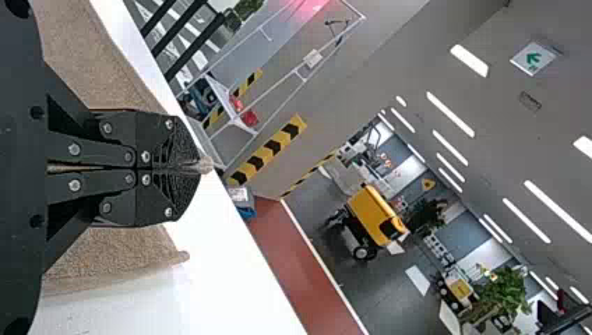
What's the depth to pixel column 278, row 36?
1. 1.2 meters 2. 2.5 meters
=> 2. 2.5 meters
What's the depth to pixel column 393, row 36?
1. 2.1 meters 2. 4.2 meters
=> 1. 2.1 meters
What's the depth to pixel column 517, row 122?
1. 6.4 meters 2. 3.9 meters 3. 10.4 meters
=> 2. 3.9 meters
